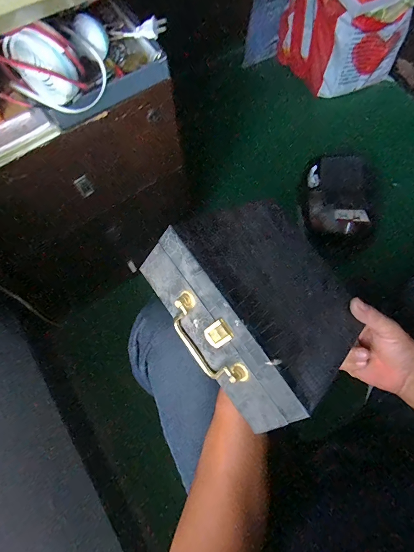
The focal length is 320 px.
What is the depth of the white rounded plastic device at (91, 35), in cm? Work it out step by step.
Edge pixels: (82, 13), (92, 60)
Physical size ≈ 6.5 cm
Size in the image = √((92 − 82)² + (60 − 13)²) = 48 px
Distance = focal length × physical size / size in the image = 320 × 6.5 / 48 = 43.3 cm
